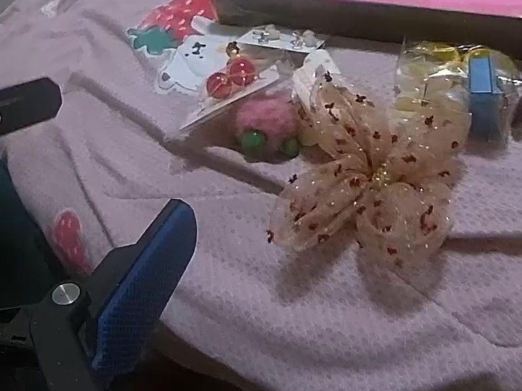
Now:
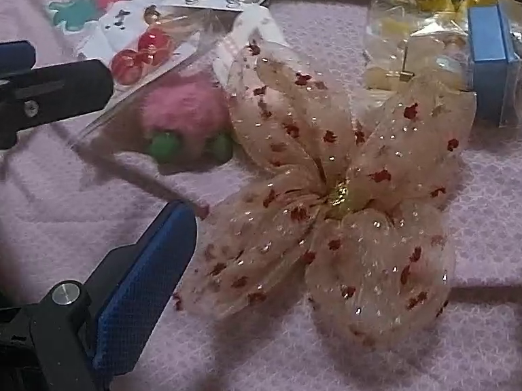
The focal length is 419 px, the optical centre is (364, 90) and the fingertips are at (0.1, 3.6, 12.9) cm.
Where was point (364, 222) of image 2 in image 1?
[396, 189]
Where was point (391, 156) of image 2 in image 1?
[416, 148]
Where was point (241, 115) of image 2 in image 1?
[319, 119]
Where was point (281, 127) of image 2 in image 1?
[344, 128]
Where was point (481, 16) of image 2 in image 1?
[477, 65]
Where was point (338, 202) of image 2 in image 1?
[379, 179]
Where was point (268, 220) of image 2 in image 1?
[334, 186]
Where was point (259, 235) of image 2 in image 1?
[328, 195]
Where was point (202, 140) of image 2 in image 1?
[280, 140]
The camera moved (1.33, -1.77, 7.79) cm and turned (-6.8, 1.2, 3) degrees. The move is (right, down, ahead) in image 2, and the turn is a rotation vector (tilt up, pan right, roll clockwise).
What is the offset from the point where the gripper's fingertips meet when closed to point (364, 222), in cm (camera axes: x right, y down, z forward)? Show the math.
In image 1: (396, 189)
Lens distortion: small
Corrected for the turn = (396, 189) rotated by (6.8, -1.2, -3) degrees = (390, 136)
Disparity in y = 136 - 222 = -86 px
Pixels from centre = 136 - 90 = 46 px
Depth = (focal length × move down - pixels from centre × move ahead) / disparity = (419 × (-1.77) - 46 × 7.79) / (-86) = (-741.63 - 358.34) / (-86) = -1099.97 / (-86) = 12.8 cm
Right of the camera ≈ 0.0 cm
Down from the camera ≈ 4.2 cm
From the fingertips = (right, down, depth) - fingertips = (0.0, 4.2, 12.8) - (0.1, 3.6, 12.9) = (-0.1, 0.6, -0.1) cm
Between the fingers? yes
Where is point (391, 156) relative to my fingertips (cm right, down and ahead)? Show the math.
In image 1: (416, 148)
Lens distortion: small
Corrected for the turn = (416, 148) rotated by (6.8, -1.2, -3) degrees = (408, 95)
Disparity in y = 95 - 156 = -61 px
Pixels from centre = 95 - 90 = 5 px
Depth = (focal length × move down - pixels from centre × move ahead) / disparity = (419 × (-1.77) - 5 × 7.79) / (-61) = (-741.63 - 38.95) / (-61) = -780.58 / (-61) = 12.8 cm
Right of the camera = (x - centre x) × depth / focal length = (391 - 364) × 12.8 / 419 = 0.8 cm
Down from the camera = (y - centre y) × depth / focal length = (156 - 90) × 12.8 / 419 = 2.0 cm
From the fingertips = (right, down, depth) - fingertips = (0.8, 2.0, 12.8) - (0.1, 3.6, 12.9) = (0.7, -1.6, -0.1) cm
Between the fingers? maybe
